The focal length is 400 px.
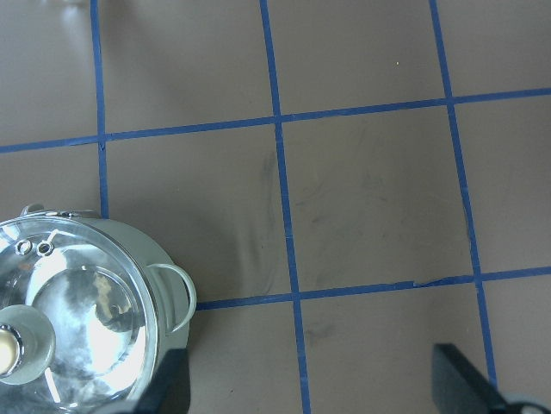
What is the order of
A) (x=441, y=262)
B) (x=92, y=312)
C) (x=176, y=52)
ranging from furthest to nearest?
(x=176, y=52), (x=441, y=262), (x=92, y=312)

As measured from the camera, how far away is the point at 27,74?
0.557m

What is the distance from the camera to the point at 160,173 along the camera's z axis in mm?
539

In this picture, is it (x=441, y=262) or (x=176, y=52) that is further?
(x=176, y=52)

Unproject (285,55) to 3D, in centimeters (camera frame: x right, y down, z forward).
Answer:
(0.7, -20.7, 55.4)

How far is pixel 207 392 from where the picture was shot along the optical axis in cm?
50.6

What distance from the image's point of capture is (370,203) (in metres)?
0.530

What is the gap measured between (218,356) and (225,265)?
0.116 metres

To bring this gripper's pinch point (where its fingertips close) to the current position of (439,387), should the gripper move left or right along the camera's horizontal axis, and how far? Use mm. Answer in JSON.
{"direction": "right", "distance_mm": 45}

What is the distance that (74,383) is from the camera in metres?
0.460

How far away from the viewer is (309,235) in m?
0.526

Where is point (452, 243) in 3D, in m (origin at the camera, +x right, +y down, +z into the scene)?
(0.225, 0.051, 0.522)

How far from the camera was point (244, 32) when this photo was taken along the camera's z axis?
0.558 metres

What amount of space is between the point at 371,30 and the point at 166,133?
0.318 meters

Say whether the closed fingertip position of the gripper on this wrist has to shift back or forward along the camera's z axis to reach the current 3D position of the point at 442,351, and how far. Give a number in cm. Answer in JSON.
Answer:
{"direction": "back", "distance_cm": 2.3}

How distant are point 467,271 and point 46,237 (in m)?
0.504

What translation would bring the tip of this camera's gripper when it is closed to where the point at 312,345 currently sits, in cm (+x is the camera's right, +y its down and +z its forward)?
(3.1, 12.1, 35.1)

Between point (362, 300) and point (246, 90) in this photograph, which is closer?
point (362, 300)

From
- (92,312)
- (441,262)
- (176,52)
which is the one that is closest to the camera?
(92,312)

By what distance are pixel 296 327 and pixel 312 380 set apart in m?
0.069

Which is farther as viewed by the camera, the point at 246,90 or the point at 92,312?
the point at 246,90

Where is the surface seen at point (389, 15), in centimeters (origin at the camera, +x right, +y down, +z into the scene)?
(15.3, -26.5, 55.7)

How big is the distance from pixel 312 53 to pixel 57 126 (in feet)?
1.207

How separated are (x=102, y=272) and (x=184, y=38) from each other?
13.20 inches

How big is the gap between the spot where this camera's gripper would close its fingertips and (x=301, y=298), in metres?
0.364

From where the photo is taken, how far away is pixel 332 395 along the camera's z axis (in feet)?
1.652

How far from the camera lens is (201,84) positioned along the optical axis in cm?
55.1
